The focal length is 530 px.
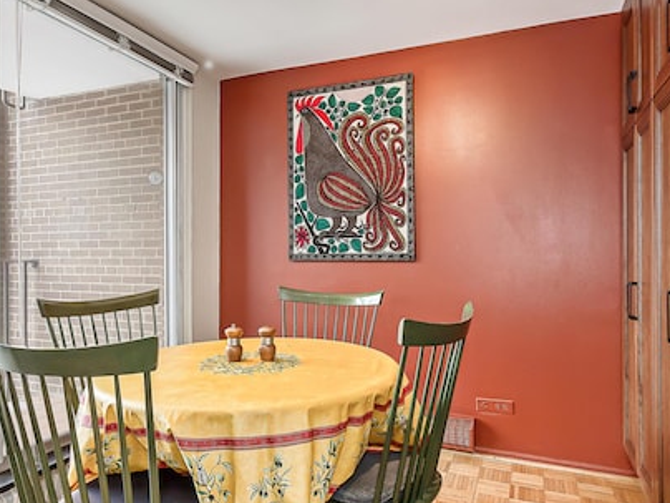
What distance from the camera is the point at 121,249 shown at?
3338mm

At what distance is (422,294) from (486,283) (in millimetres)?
386

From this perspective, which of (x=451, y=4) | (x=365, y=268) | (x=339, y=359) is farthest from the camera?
(x=365, y=268)

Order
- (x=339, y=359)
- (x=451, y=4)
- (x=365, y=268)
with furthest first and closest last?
(x=365, y=268)
(x=451, y=4)
(x=339, y=359)

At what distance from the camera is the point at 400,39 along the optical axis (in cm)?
325

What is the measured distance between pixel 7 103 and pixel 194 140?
4.27ft

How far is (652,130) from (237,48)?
2338 mm

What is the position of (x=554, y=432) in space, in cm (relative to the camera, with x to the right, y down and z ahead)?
(123, 102, 295)

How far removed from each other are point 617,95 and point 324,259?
1.87 m

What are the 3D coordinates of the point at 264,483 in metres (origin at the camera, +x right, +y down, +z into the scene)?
(-0.17, 0.56, 1.23)

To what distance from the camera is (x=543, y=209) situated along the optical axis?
303cm

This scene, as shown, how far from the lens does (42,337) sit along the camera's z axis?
3330mm

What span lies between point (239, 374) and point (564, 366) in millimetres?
2097

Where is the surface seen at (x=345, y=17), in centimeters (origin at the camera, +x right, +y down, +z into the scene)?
(5, -126, 296)

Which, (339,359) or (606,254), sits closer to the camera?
(339,359)

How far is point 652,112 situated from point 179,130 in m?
2.66

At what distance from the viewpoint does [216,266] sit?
3.78 metres

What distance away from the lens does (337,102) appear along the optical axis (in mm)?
3463

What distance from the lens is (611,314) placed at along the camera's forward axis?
2.89m

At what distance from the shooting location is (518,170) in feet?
10.1

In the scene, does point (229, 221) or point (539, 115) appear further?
point (229, 221)

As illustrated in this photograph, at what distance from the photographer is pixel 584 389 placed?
2914mm

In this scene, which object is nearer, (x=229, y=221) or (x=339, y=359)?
(x=339, y=359)
